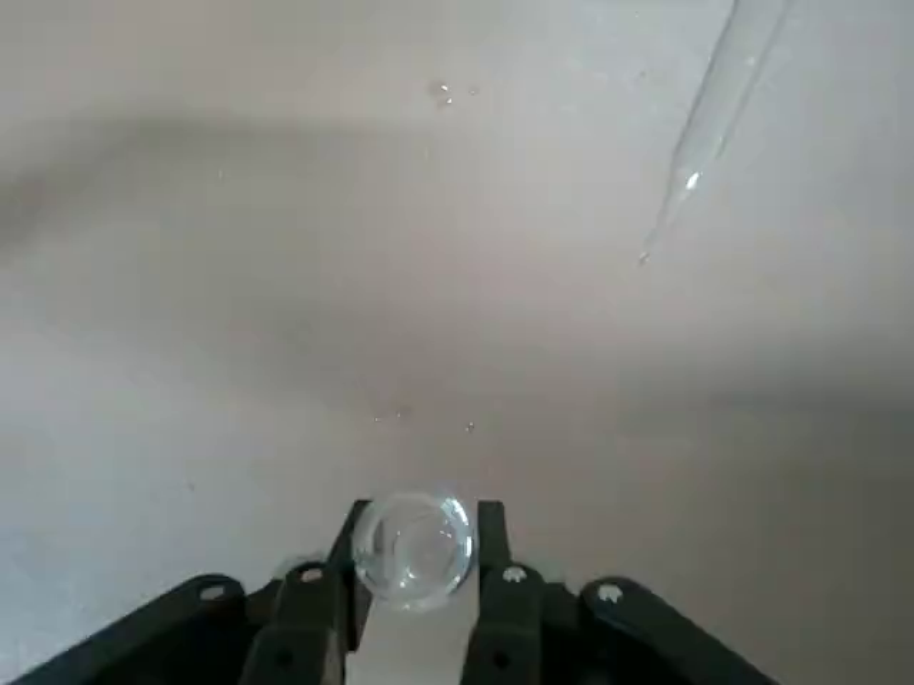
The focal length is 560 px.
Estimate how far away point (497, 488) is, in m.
0.29
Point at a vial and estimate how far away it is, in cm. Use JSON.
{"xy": [414, 538], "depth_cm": 13.6}
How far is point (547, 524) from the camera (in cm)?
29.0
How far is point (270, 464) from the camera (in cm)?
29.9
